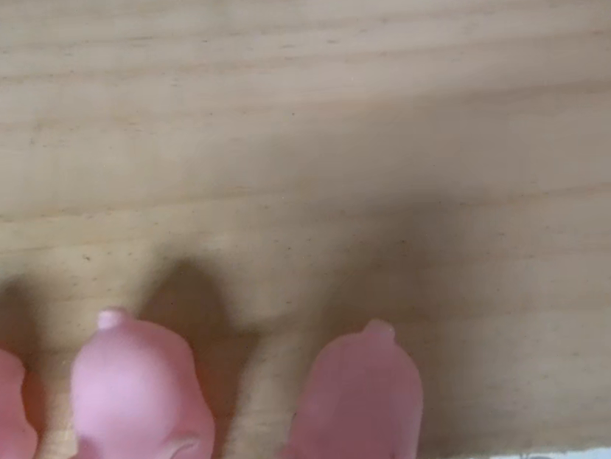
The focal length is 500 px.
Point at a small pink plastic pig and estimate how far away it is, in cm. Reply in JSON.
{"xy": [353, 442], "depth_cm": 11.1}
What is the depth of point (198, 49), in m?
0.160
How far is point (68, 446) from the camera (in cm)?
14.1
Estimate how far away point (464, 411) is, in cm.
13.6
